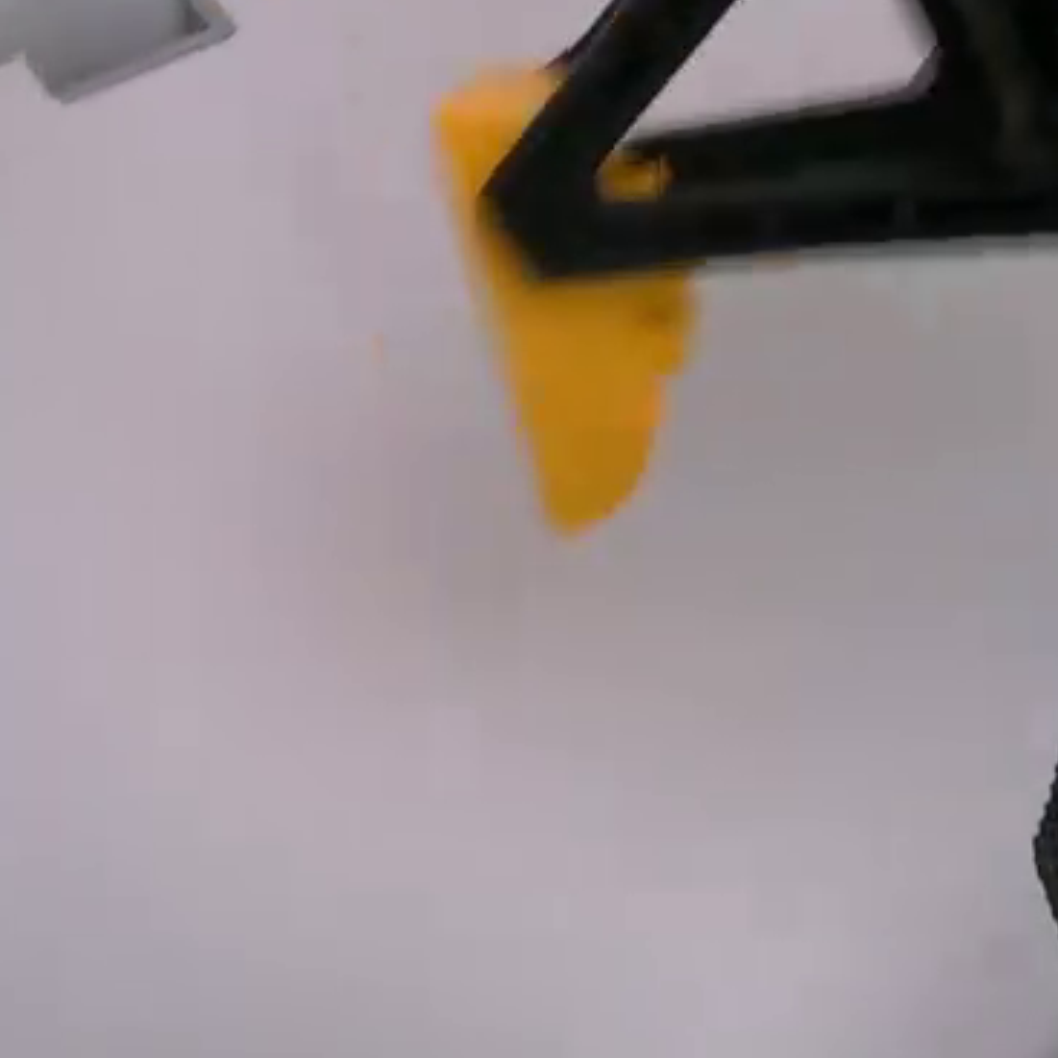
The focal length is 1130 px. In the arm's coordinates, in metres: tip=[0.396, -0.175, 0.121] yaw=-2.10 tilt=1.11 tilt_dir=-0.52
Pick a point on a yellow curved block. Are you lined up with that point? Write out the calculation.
Yellow curved block: pixel (595, 350)
Spot straight below the gripper: (518, 1045)
Gap right in the picture: about 0.013 m
Gap up in the picture: about 0.068 m
Picture right, in the arm's axes = (cos(yaw), sin(yaw)) = (cos(-2.10), sin(-2.10)) = (-0.505, -0.863)
Picture up, in the arm's axes = (-sin(yaw), cos(yaw)) = (0.863, -0.505)
Move = gap right * picture right + gap up * picture up = 0.013 * (-0.505, -0.863) + 0.068 * (0.863, -0.505) = (0.052, -0.046) m
New position = tip + move = (0.396, -0.175) + (0.052, -0.046) = (0.448, -0.221) m
Distance to move = sqrt(0.052^2 + (-0.046)^2) = 0.069 m
Lined up (within 0.02 m)? 0.069 >= 0.02, so no
